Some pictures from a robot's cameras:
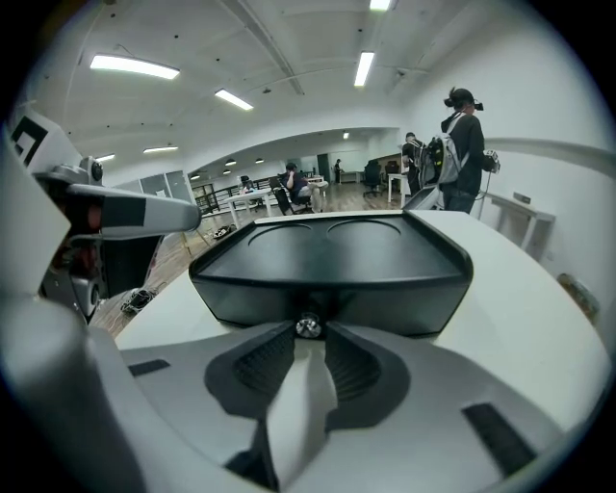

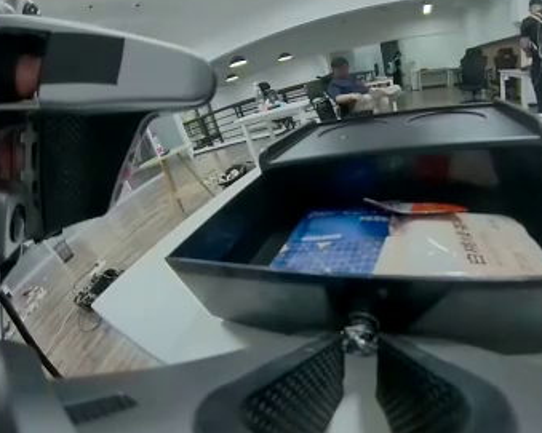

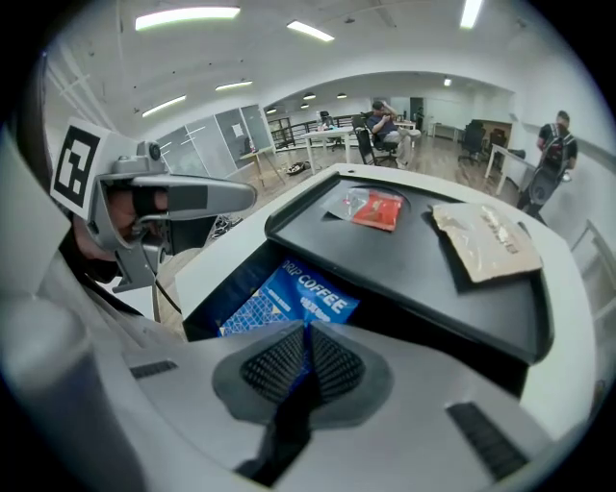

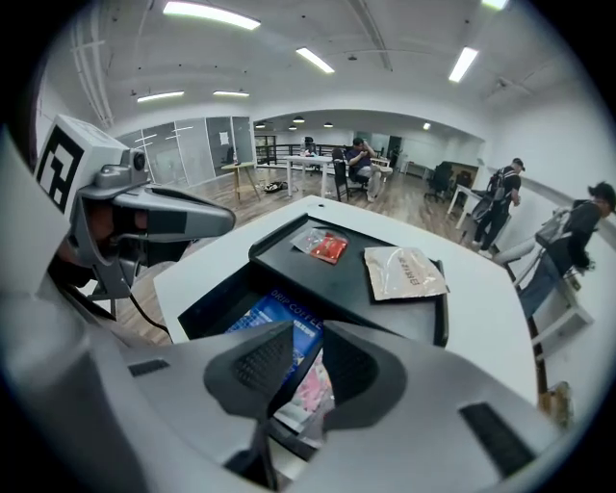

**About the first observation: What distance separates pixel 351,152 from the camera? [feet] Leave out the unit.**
14

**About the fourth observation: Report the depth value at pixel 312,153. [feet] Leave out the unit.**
8

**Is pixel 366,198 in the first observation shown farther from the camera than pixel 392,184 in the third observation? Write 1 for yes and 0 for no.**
1

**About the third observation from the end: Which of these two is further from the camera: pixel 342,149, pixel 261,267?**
pixel 342,149

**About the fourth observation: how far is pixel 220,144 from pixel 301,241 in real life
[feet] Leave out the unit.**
19

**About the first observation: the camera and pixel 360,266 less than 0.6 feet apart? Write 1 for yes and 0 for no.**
1

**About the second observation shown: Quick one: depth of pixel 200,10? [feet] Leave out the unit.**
13

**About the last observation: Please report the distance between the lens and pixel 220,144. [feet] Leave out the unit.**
13

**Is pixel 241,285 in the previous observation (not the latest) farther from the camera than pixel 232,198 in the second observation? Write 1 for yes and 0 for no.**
0

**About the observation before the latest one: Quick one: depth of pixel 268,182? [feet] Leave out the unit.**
9

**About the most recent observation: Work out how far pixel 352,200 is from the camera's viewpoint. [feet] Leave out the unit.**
8

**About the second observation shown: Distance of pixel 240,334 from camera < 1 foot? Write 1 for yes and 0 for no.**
1

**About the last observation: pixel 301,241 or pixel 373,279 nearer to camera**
pixel 373,279

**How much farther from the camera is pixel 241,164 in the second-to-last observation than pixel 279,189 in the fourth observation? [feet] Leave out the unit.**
5

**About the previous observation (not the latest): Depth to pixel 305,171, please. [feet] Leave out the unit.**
9

